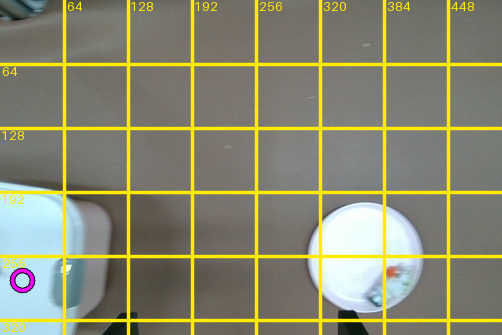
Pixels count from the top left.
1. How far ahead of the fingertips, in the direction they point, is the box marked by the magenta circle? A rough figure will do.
Around 0.28 meters.
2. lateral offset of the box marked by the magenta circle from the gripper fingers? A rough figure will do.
0.31 meters left.
